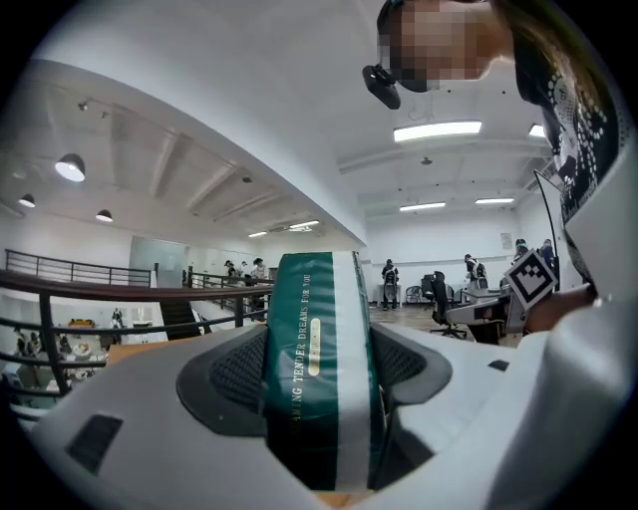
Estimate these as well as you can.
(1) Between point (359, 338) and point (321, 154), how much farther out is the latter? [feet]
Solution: Approx. 7.8 ft
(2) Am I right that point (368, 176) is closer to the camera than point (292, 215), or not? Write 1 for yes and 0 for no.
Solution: 1
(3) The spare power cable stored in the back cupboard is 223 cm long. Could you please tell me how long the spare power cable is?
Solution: The spare power cable is 223 cm long.
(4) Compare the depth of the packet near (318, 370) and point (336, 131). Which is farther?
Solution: Point (336, 131)
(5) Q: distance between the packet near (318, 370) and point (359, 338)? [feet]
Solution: Approx. 0.1 ft
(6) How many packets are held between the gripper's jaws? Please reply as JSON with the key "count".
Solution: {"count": 1}
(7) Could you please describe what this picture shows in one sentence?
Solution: A gripper holds a dark green packet with a pale stripe in a large white room with railings, ceiling lights and several people, one of them leaning in close at the upper right.
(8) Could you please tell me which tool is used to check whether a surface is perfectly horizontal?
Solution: A spirit level
